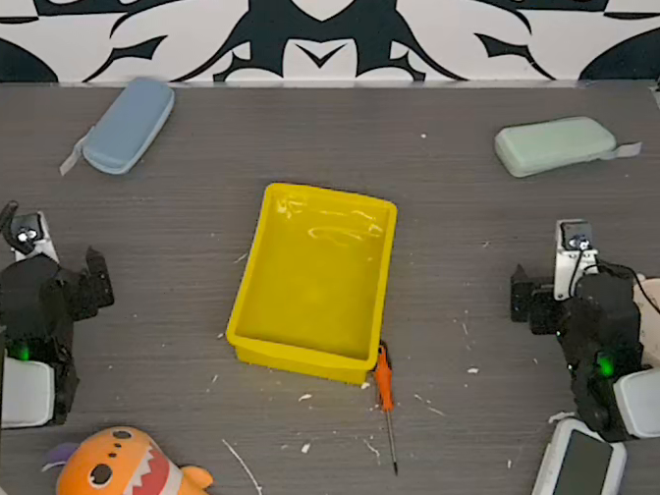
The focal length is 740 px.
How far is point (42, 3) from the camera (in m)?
1.159
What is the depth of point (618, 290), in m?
0.750
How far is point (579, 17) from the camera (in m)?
1.180
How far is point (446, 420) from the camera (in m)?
0.886
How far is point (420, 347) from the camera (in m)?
0.949
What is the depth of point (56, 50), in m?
1.221
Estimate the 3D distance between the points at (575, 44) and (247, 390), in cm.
77.1
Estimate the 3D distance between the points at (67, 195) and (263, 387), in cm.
42.5
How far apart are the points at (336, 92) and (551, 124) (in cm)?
34.7
